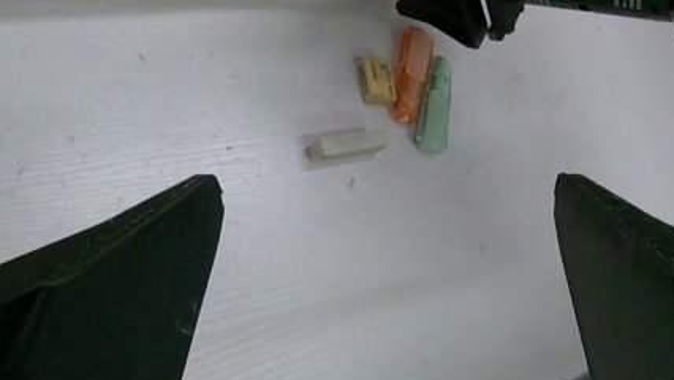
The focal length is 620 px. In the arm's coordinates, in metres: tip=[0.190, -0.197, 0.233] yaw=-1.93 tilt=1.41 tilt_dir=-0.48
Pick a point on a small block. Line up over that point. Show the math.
Small block: pixel (366, 141)
Where the gripper would land: (136, 319)
Gap right in the image ~ 0.122 m
Gap up in the image ~ 0.126 m
Image right, in the arm's axes = (cos(yaw), sin(yaw)) = (cos(-1.93), sin(-1.93)) = (-0.352, -0.936)
Image up, in the arm's axes = (-sin(yaw), cos(yaw)) = (0.936, -0.352)
Move = gap right * image right + gap up * image up = 0.122 * (-0.352, -0.936) + 0.126 * (0.936, -0.352) = (0.075, -0.159) m
Target = tip + move = (0.190, -0.197) + (0.075, -0.159) = (0.265, -0.356) m
Length of the move = sqrt(0.075**2 + (-0.159)**2) = 0.176 m
Lined up to begin with (within 0.02 m)? 0.176 >= 0.02, so no
